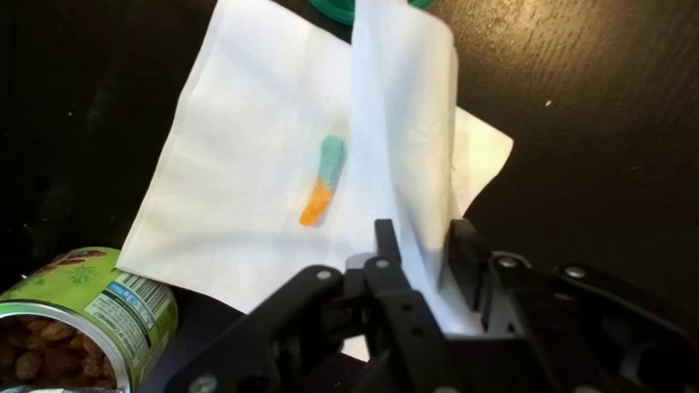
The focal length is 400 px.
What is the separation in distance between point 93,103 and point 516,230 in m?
0.250

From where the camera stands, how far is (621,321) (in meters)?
0.104

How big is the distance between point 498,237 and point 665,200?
9.8 cm

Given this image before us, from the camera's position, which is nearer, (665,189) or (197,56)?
(197,56)

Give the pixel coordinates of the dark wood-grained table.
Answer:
(573, 164)

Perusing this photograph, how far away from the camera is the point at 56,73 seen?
21.2cm

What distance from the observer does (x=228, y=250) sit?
0.781ft

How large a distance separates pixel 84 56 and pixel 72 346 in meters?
0.157

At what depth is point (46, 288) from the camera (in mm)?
194

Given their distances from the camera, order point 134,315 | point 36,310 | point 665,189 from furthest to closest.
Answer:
1. point 665,189
2. point 134,315
3. point 36,310

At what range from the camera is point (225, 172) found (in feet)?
0.738

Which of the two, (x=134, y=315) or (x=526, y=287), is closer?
(x=526, y=287)

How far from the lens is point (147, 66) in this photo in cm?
21.1

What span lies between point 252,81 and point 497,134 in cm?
13.6

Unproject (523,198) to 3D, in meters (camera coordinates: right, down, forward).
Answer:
(0.100, 0.000, 0.234)

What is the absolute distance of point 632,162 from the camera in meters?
0.228

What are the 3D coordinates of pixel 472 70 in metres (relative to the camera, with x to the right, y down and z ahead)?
(0.064, -0.068, 0.212)

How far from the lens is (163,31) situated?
206 mm
